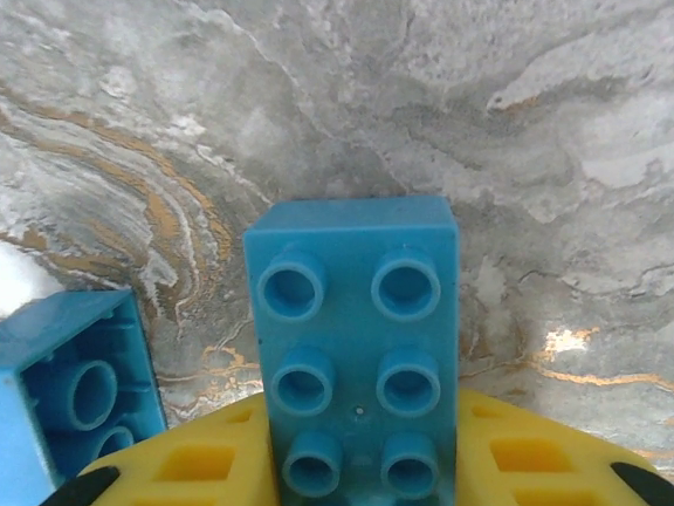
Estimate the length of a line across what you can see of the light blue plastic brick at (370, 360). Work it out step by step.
Physical size: about 3.1 cm
Edge pixels: (261, 360), (456, 360)
Apparent size = 456 - 261 = 195 px
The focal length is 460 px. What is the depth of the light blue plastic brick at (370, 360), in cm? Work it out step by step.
Distance = focal length * physical size / apparent size = 460 * 3.1 / 195 = 7.3 cm
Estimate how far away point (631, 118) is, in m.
0.077
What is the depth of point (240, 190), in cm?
9.0
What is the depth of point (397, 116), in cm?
8.2
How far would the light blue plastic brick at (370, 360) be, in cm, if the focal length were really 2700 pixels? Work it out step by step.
Distance = focal length * physical size / apparent size = 2700 * 3.1 / 195 = 42.9 cm
